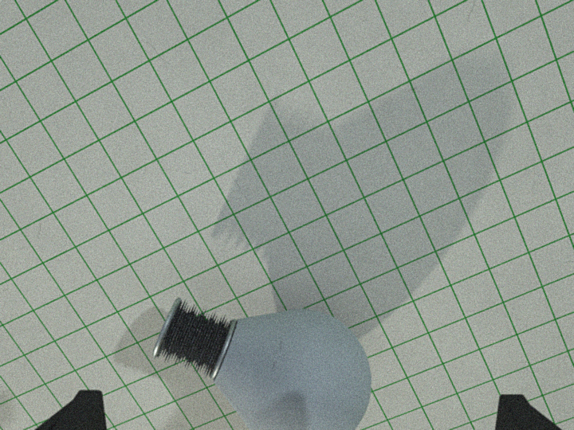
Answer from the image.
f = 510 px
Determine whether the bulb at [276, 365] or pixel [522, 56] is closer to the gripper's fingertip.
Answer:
The bulb at [276, 365].
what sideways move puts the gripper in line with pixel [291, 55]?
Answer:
Left: 0.4 cm.
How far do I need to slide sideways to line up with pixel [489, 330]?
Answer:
Right: 8.5 cm.
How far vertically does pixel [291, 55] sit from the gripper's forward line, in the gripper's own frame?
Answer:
Up: 7.9 cm.
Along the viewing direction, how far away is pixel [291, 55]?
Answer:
19.6 cm.
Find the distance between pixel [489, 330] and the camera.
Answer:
22.6 cm.
